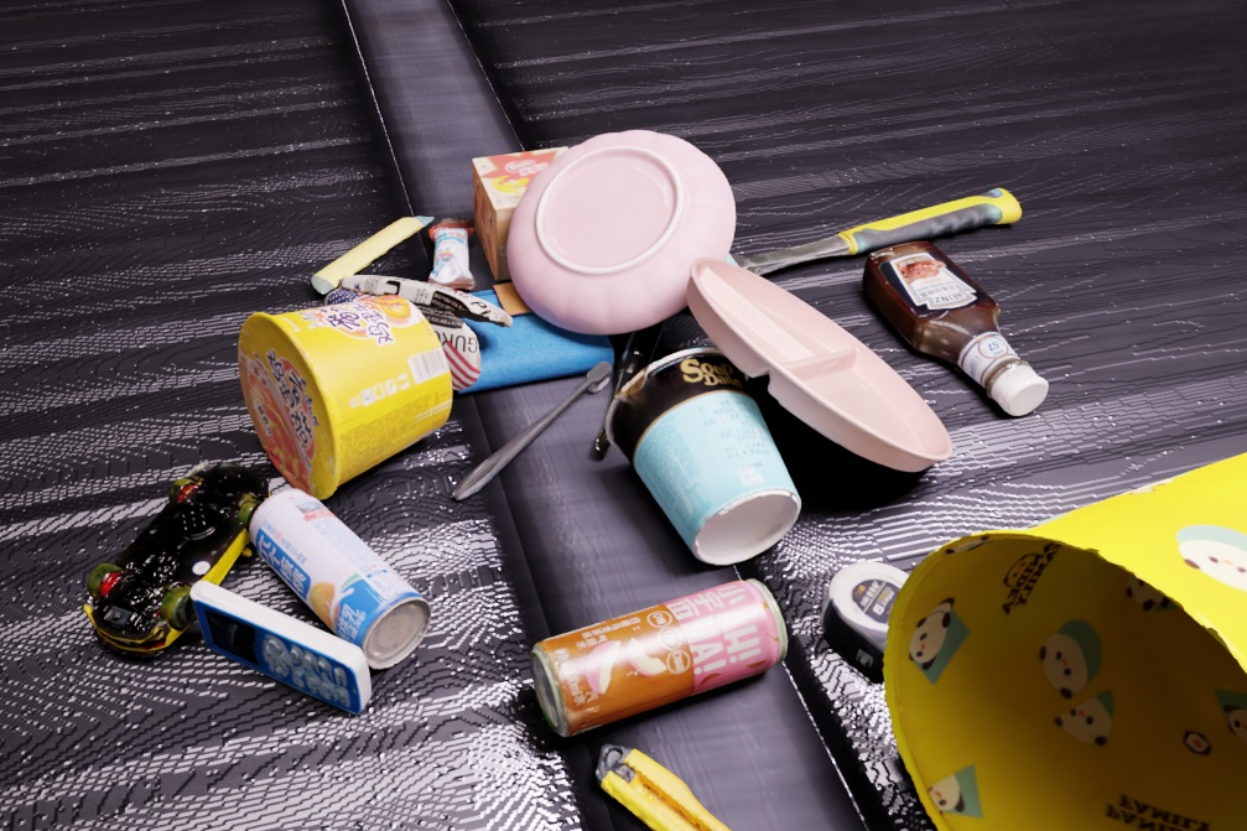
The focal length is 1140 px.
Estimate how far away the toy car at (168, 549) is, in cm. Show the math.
Opposite edges: (258, 472), (101, 641)
Physical size parallel to the image plane ≈ 15.3 cm
Size in pixels = √((258 - 101)² + (641 - 472)²) = 231 px
Depth = focal length · physical size / size in pixels = 1140 · 15.3 / 231 = 75.5 cm
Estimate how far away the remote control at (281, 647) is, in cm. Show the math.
Opposite edges: (193, 606), (372, 687)
Physical size parallel to the image plane ≈ 12.0 cm
Size in pixels = √((372 - 193)² + (687 - 606)²) = 196 px
Depth = focal length · physical size / size in pixels = 1140 · 12.0 / 196 = 69.8 cm
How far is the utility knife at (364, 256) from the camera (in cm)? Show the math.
Opposite edges: (316, 291), (425, 216)
Physical size parallel to the image plane ≈ 12.3 cm
Size in pixels = √((425 - 316)² + (291 - 216)²) = 132 px
Depth = focal length · physical size / size in pixels = 1140 · 12.3 / 132 = 106.2 cm
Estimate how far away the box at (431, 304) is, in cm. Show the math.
Opposite edges: (338, 285), (479, 379)
Physical size parallel to the image plane ≈ 13.5 cm
Size in pixels = √((479 - 338)² + (379 - 285)²) = 169 px
Depth = focal length · physical size / size in pixels = 1140 · 13.5 / 169 = 91.1 cm
